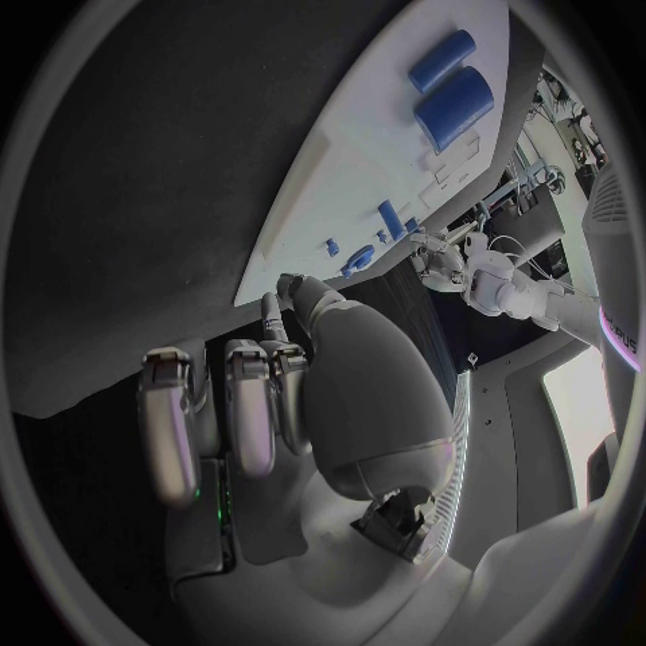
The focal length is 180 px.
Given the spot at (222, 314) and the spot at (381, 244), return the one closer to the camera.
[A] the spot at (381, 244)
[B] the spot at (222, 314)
B

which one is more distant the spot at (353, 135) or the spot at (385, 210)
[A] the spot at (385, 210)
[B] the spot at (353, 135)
A

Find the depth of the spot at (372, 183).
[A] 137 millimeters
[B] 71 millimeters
A

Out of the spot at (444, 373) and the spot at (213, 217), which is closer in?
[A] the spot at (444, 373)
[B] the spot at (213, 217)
B

